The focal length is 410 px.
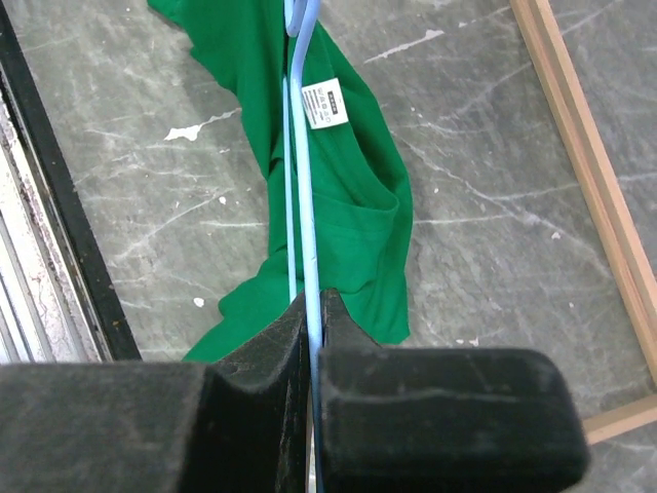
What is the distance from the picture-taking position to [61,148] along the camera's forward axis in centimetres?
41.4

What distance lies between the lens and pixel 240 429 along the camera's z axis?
45mm

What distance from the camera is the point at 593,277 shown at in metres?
0.44

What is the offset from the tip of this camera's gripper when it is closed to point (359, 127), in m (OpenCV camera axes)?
(0.025, -0.125, 0.227)

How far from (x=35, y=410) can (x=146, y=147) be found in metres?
0.44

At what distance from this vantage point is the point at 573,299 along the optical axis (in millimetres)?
433

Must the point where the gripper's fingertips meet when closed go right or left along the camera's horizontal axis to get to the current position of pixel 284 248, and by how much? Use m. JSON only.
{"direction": "left", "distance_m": 0.046}

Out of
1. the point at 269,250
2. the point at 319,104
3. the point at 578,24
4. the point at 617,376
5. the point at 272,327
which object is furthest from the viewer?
the point at 578,24

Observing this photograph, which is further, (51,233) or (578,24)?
(578,24)

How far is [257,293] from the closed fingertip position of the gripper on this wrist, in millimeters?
236

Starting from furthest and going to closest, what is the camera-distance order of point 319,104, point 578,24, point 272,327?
point 578,24 → point 319,104 → point 272,327

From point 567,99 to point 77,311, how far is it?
55.0 cm

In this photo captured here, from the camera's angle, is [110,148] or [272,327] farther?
[110,148]

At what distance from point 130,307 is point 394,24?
16.32 inches

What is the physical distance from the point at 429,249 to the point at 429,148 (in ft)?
0.36

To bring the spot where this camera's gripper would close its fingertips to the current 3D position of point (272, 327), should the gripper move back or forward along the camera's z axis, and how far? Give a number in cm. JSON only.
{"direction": "back", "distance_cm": 4.6}

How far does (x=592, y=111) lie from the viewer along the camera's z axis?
45.4 cm

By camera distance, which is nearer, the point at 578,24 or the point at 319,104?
the point at 319,104

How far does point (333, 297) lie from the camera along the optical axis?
0.429 ft

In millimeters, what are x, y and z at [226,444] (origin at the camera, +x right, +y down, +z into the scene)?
(-11, 20, 40)

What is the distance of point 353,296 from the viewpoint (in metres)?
0.36

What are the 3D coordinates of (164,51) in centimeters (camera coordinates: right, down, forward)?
(-18.4, -20.6, 42.9)

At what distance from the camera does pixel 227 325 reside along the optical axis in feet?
1.22

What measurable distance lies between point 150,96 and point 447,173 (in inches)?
12.86

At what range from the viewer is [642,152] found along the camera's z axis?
453mm

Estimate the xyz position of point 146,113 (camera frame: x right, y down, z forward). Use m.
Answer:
(-0.200, -0.137, 0.422)

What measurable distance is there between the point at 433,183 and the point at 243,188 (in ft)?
0.66
